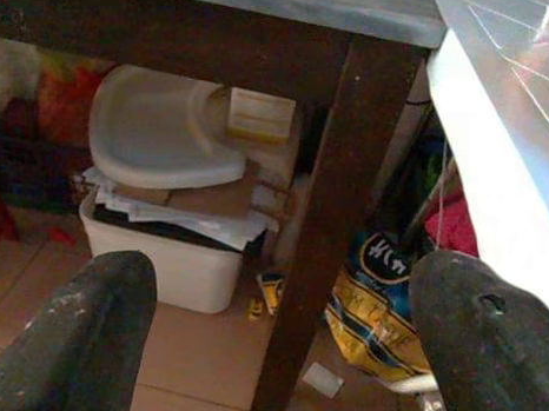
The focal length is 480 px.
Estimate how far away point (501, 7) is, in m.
0.443
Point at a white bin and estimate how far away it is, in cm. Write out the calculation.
Pixel: (197, 277)
Endpoints: (85, 228), (233, 291)
Span in the image = √((233 − 85)² + (291 − 228)²) = 161 px
True span ≈ 30.3 cm
Distance = focal length × true span ÷ span in the image = 480 × 30.3 ÷ 161 = 90.3 cm
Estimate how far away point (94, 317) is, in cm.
7.1
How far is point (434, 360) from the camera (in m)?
0.092
